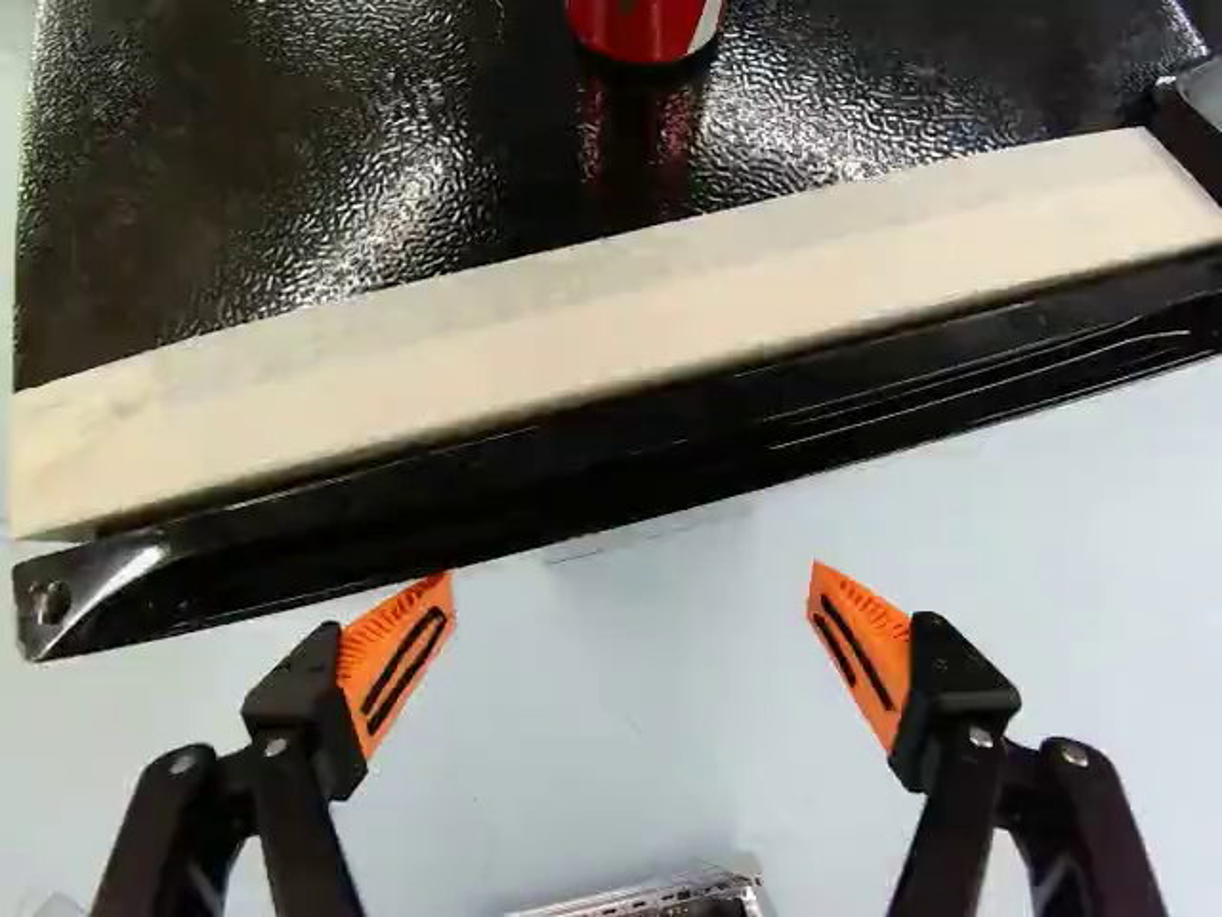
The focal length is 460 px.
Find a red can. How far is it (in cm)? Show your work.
Location: (625, 29)
Edges: (575, 31), (716, 31)
Apparent span = 716 − 575 = 141 px
True span ≈ 5.1 cm
Depth = focal length × true span / apparent span = 460 × 5.1 / 141 = 16.6 cm
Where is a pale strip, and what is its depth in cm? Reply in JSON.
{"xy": [371, 373], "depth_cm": 14.0}
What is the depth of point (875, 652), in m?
0.132
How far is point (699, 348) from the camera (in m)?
0.143
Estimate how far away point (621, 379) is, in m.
0.141
